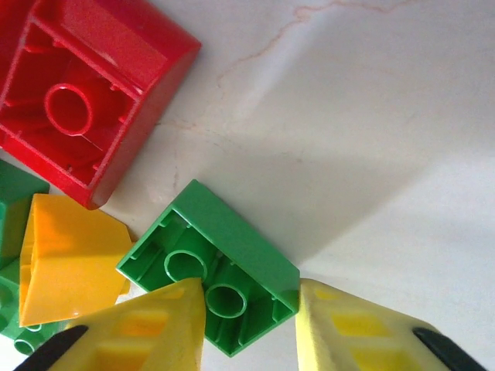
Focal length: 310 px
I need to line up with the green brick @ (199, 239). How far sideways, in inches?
0.6 in to the left or so.

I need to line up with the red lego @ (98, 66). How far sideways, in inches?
1.4 in to the left or so.

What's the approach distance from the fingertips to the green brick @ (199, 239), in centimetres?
Roughly 0.6 cm.

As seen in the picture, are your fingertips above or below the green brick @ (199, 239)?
In the picture, the fingertips are below the green brick @ (199, 239).

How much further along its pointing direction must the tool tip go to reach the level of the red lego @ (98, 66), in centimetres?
0.6 cm in the pointing direction.

